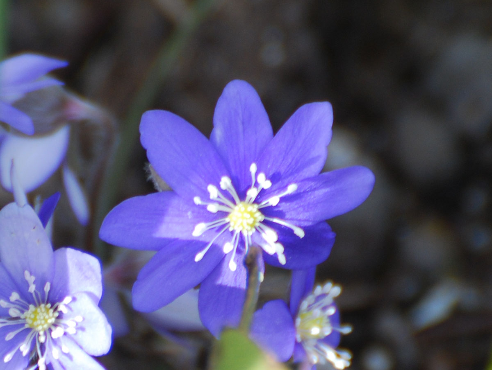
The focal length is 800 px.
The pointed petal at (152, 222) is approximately 6 millimeters in width.
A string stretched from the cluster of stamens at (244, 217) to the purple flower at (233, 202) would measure 3 millimeters.
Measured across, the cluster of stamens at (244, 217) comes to 12 millimeters.
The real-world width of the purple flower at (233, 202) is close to 27 millimeters.
